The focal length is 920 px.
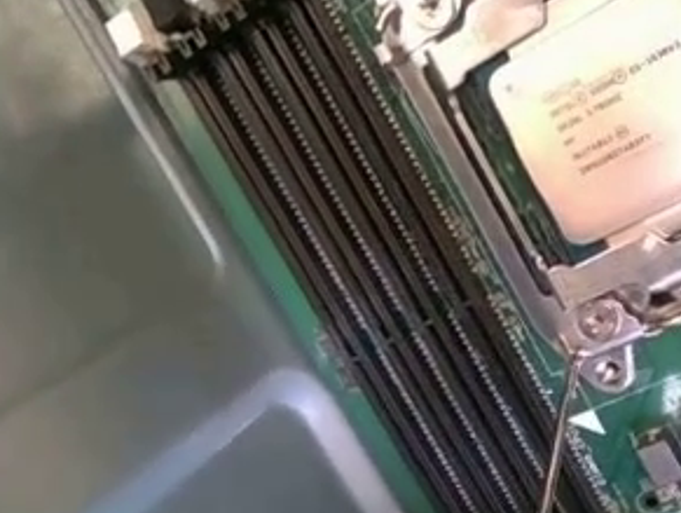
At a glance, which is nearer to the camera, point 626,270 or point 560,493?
point 626,270

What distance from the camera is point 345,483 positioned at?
217mm

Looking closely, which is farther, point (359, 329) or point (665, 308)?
point (359, 329)

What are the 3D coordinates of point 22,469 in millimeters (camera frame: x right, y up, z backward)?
(-49, -33, -149)

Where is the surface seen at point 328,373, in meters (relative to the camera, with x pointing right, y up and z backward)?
(-0.003, -0.028, -0.220)

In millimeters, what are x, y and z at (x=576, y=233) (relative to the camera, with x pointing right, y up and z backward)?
(46, 5, -178)

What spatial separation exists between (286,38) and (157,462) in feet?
0.289

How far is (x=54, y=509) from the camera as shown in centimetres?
14.9

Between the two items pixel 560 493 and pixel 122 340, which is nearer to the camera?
pixel 122 340

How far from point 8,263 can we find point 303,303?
0.226 ft

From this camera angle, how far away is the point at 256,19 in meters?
0.196

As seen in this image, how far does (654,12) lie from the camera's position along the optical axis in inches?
6.42

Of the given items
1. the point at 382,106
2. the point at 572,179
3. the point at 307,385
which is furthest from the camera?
the point at 307,385

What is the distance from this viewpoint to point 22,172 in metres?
0.180

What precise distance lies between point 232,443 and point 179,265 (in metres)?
0.040

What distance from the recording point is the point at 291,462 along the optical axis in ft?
0.672

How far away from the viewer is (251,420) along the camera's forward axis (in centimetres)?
20.0

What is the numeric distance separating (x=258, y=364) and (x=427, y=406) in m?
0.039

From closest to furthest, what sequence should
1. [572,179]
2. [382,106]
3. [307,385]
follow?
1. [572,179]
2. [382,106]
3. [307,385]

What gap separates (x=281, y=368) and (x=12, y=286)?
6.8 centimetres

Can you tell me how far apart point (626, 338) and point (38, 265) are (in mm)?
112

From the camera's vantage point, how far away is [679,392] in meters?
0.185

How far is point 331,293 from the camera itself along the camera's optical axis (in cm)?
20.8
